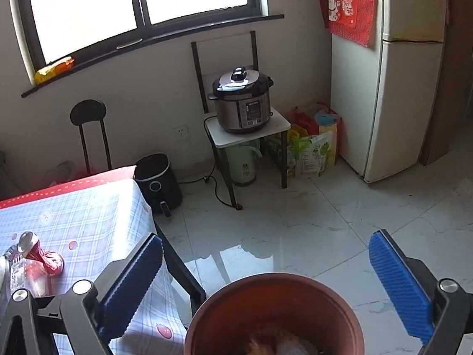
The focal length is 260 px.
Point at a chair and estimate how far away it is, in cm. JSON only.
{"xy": [88, 111], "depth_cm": 102.6}
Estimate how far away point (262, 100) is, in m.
1.153
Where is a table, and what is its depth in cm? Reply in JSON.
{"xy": [90, 216], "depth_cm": 47.3}
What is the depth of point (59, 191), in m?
0.550
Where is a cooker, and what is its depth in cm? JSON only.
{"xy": [242, 100], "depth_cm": 110.5}
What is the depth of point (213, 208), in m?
1.441
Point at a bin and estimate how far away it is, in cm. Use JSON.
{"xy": [198, 325], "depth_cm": 32.2}
